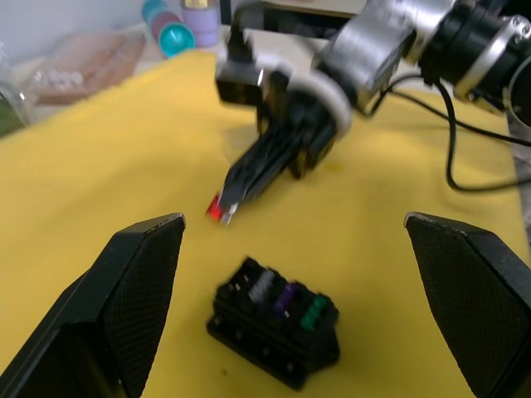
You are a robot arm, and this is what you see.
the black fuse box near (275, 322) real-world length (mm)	76
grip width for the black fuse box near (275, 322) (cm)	5.0
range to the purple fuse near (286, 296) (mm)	179
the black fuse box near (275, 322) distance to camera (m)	0.171
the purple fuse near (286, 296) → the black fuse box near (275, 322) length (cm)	1.5
